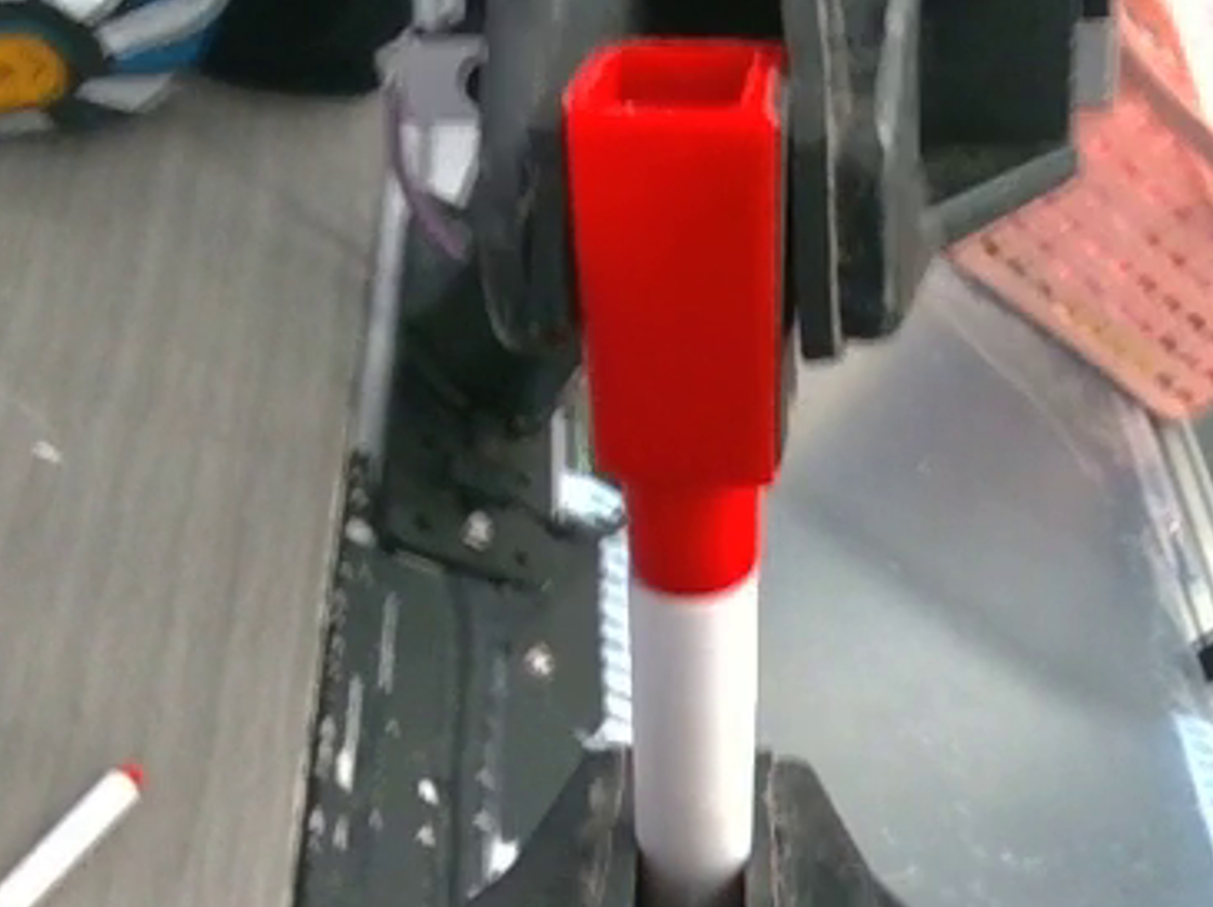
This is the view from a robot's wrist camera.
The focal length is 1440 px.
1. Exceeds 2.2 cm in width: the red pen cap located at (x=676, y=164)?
No
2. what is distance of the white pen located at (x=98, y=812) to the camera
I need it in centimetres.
Depth: 39.4 cm.
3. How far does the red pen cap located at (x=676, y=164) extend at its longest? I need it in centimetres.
Around 3.4 cm, longest side.
